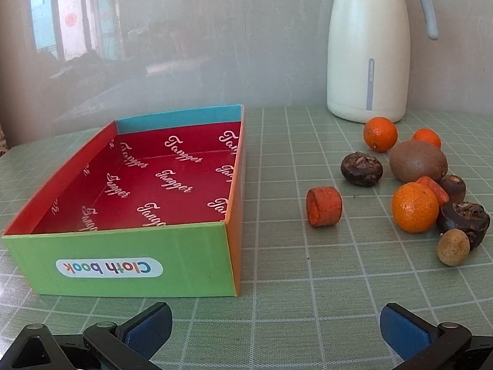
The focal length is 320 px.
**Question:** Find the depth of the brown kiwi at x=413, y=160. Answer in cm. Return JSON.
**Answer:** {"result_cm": 27.8}

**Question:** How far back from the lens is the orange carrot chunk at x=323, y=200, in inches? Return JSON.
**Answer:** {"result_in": 9.2}

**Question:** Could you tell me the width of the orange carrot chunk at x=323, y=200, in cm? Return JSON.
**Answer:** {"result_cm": 2.9}

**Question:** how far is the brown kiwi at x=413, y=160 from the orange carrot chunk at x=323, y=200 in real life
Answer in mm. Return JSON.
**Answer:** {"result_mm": 114}

